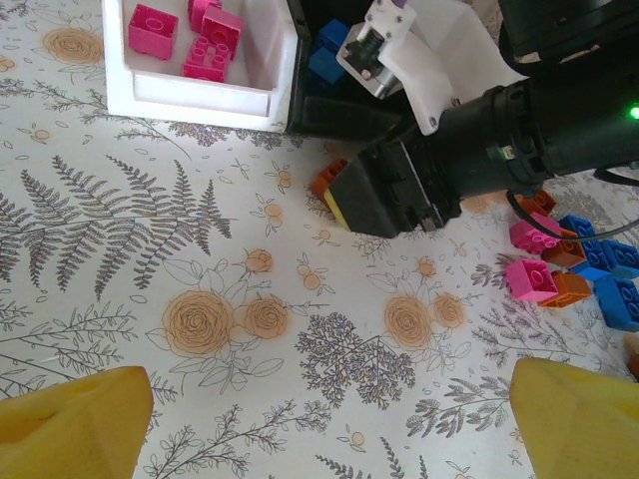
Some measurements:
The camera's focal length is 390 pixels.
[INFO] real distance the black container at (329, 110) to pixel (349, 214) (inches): 4
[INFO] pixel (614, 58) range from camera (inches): 7
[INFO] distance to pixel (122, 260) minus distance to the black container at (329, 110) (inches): -3
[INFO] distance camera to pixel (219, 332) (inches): 9
